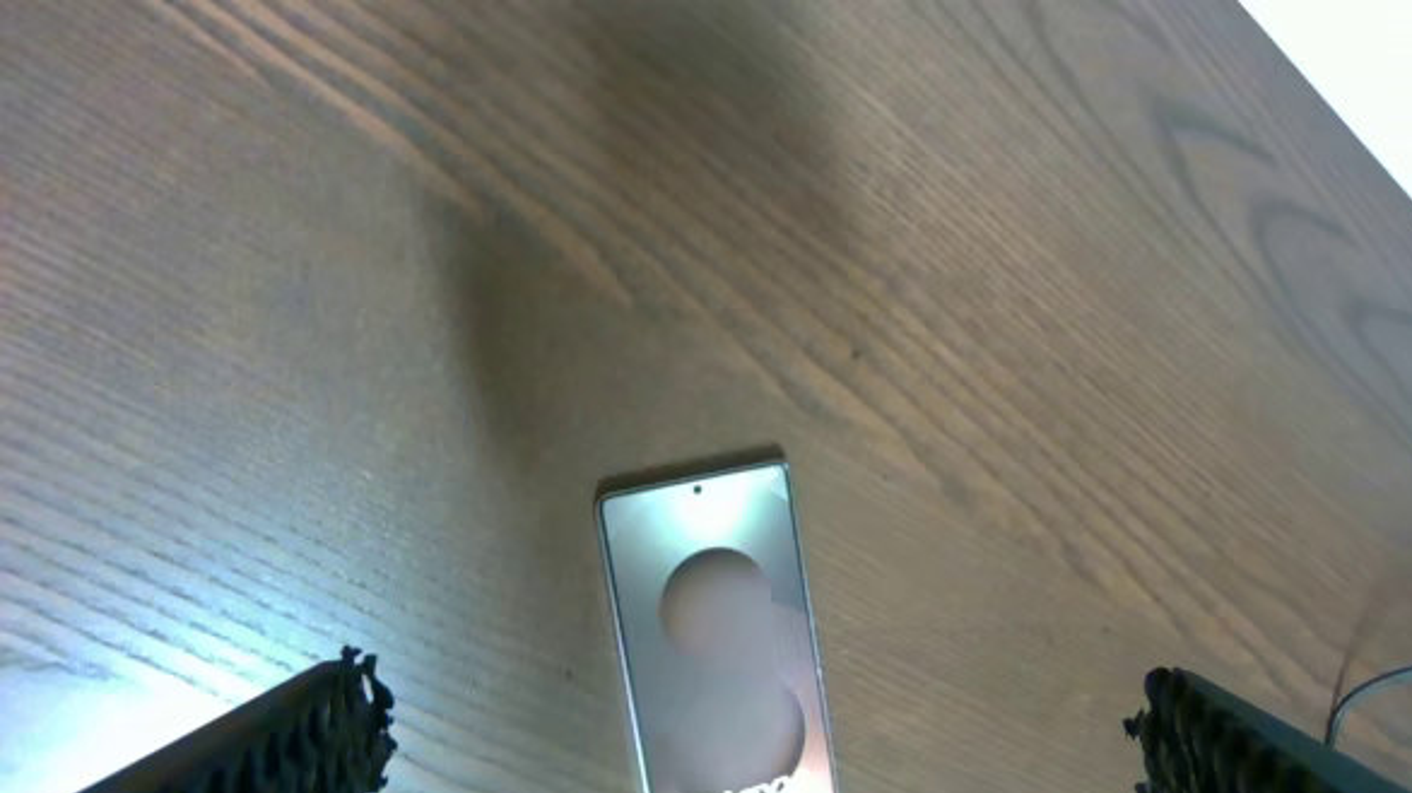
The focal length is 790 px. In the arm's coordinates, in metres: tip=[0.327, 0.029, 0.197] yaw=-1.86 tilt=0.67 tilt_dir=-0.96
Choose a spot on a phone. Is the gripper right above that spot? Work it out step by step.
Phone: at (699, 531)
Where the gripper would land: (518, 552)
Offset right in the image ≈ 0.065 m
Offset up in the image ≈ 0.007 m
Image right, in the arm's axes = (cos(yaw), sin(yaw)) = (cos(-1.86), sin(-1.86)) = (-0.285, -0.958)
Image up, in the arm's axes = (-sin(yaw), cos(yaw)) = (0.958, -0.285)
Move = offset right × image right + offset up × image up = 0.065 × (-0.285, -0.958) + 0.007 × (0.958, -0.285) = (-0.012, -0.064) m
Target = tip + move = (0.327, 0.029) + (-0.012, -0.064) = (0.315, -0.035) m
Length of the move = √((-0.012)² + (-0.064)²) = 0.065 m
Lined up (within 0.02 m)? 0.065 ≥ 0.02, so no
